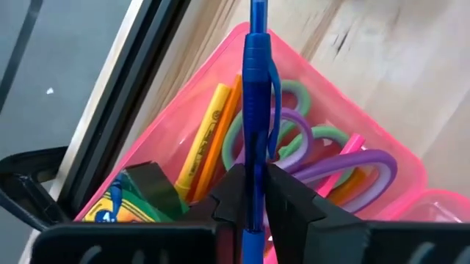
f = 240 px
| TCP correction for the yellow pencil at (204,136) | 1.2 inches to the left, then 0.1 inches up |
| TCP correction for the orange pencil at (219,139) | 0.8 inches to the left, then 0.1 inches up |
| TCP correction for the yellow-green crayon box at (121,202) | 2.8 inches to the left, then 0.9 inches down |
| TCP correction for the blue pen at (257,88) | 0.1 inches to the left, then 1.6 inches up |
| the orange pencil at (219,139) offset from the fingertips along pointing direction | 1.6 inches |
| end effector to the yellow pencil at (204,136) axial | 1.6 inches |
